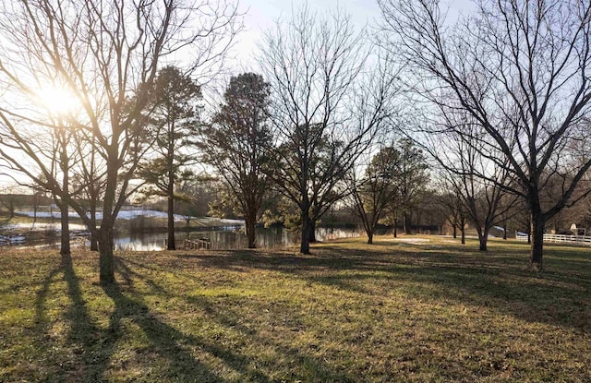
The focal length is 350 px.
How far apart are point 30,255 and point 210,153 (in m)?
8.69

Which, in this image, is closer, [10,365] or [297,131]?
[10,365]

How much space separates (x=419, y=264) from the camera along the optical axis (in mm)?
10578

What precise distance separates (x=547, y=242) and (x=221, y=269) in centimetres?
2857

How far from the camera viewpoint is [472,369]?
320cm

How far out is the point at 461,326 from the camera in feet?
14.5

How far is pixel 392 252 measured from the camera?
49.0 feet

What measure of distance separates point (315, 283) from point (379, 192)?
19.5 meters

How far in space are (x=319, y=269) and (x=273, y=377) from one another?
6376mm

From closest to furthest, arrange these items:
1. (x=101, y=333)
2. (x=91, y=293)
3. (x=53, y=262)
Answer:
1. (x=101, y=333)
2. (x=91, y=293)
3. (x=53, y=262)

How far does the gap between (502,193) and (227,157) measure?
47.4ft

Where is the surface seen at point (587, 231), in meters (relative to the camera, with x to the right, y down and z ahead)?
(30.09, 4.09, 35.88)

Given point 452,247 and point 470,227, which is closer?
point 452,247

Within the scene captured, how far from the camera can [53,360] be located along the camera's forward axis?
3.22 m

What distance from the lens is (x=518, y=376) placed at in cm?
308

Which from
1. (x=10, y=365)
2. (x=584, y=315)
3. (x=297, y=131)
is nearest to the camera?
(x=10, y=365)

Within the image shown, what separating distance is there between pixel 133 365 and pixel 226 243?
24621 mm

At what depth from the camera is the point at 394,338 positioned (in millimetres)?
3945

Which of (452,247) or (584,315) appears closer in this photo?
(584,315)

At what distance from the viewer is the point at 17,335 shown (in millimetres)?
3768

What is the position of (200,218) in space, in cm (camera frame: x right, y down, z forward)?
(-1325, 375, 4878)

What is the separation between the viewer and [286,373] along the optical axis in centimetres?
307

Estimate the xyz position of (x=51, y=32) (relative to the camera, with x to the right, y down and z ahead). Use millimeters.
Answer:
(-4419, -2874, 6305)
